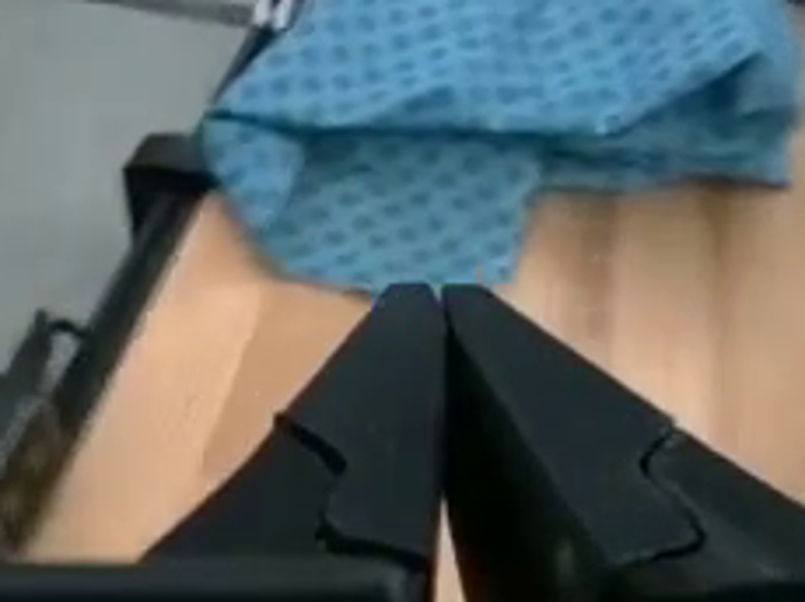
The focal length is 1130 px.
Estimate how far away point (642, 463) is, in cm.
6.7
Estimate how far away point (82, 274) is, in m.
1.52
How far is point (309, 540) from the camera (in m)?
0.06
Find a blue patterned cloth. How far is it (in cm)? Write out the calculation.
Pixel: (537, 43)
Opposite edges: (229, 91), (799, 91)
Size in pixels = 799 - 229 = 570 px
Physical size: about 23.7 cm
Distance from the camera = focal length * physical size / size in pixels = 1130 * 23.7 / 570 = 47.0 cm
